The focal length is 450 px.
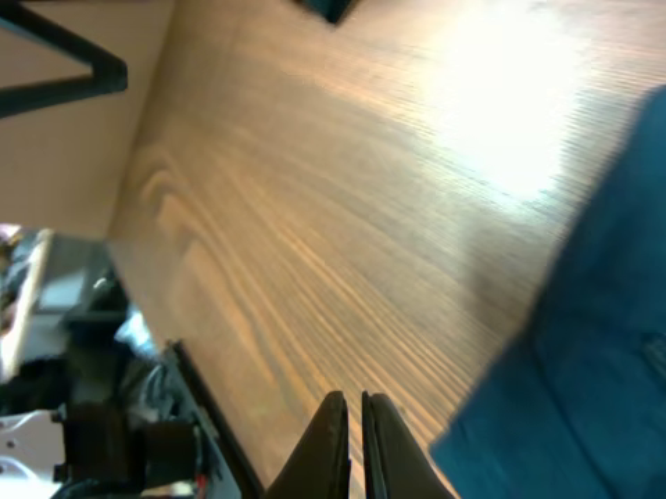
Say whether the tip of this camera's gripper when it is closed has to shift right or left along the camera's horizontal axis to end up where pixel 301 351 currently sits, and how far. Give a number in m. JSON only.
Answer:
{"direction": "left", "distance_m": 0.034}

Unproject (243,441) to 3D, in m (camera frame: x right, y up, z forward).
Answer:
(-0.090, -0.195, 0.462)

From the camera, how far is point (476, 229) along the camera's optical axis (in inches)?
11.51

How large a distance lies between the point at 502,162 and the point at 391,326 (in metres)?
0.14

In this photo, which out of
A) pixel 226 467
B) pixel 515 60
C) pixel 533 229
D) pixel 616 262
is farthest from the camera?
pixel 226 467

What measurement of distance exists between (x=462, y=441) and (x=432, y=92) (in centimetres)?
24.7

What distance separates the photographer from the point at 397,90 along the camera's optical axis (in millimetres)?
361

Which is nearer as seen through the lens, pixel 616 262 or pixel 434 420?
pixel 616 262

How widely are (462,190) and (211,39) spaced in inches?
19.16

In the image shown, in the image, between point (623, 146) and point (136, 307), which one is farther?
point (136, 307)

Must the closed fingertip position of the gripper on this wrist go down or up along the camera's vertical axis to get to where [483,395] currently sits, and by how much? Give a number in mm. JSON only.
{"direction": "down", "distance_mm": 57}

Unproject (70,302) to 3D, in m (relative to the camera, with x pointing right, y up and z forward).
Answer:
(-1.281, -0.261, 2.283)

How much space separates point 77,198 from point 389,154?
26.45 inches

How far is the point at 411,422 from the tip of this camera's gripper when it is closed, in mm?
240

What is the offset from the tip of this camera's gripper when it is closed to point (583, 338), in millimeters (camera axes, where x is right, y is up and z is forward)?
(130, -14, 140)

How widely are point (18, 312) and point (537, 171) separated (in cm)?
211.1

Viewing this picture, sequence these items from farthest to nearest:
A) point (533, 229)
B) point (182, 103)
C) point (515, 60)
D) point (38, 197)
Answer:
point (38, 197) > point (182, 103) > point (515, 60) > point (533, 229)

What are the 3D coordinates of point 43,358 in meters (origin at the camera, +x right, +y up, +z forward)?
(-1.434, -0.542, 2.329)

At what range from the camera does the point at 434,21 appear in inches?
13.42

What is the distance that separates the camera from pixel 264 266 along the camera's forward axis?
47.1 centimetres

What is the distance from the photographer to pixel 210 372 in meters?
0.53

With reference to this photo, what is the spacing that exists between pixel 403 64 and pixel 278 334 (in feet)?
0.88

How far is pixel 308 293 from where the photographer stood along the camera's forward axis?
1.353 feet

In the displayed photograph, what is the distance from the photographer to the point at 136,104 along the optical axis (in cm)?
80.4

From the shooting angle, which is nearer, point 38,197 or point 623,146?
point 623,146

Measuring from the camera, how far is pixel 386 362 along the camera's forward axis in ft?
1.10

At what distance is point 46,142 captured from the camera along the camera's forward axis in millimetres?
753
